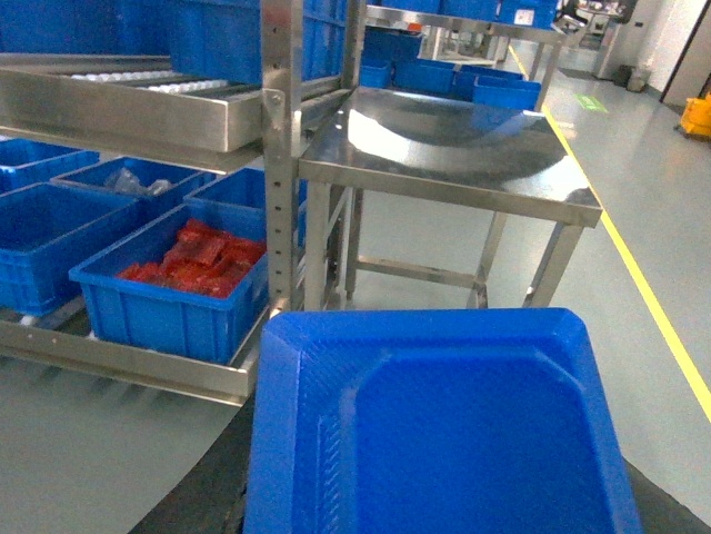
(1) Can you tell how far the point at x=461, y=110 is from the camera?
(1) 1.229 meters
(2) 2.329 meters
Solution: 1
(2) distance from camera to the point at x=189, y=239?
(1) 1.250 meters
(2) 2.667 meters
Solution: 1
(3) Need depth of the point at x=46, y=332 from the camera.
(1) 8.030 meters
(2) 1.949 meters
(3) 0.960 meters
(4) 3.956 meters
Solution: 3
